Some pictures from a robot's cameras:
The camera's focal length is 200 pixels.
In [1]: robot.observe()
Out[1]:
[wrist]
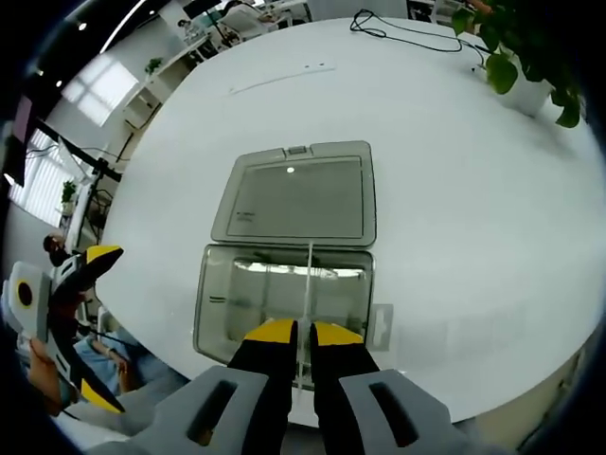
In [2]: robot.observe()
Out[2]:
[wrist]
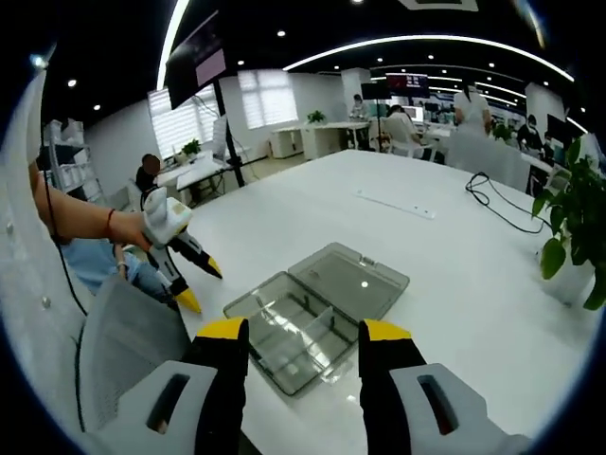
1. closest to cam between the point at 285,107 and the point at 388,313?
point at 388,313
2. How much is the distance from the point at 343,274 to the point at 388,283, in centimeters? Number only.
7.5
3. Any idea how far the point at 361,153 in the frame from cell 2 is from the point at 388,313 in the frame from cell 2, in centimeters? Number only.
108.9
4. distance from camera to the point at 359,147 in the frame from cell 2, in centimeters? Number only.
385.6
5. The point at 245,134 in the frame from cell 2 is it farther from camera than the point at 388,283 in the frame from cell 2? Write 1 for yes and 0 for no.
1
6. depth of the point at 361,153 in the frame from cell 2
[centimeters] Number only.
113.4
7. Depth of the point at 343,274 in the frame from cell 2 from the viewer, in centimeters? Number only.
31.3
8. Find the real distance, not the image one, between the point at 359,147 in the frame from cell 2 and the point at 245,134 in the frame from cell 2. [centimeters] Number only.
286.8
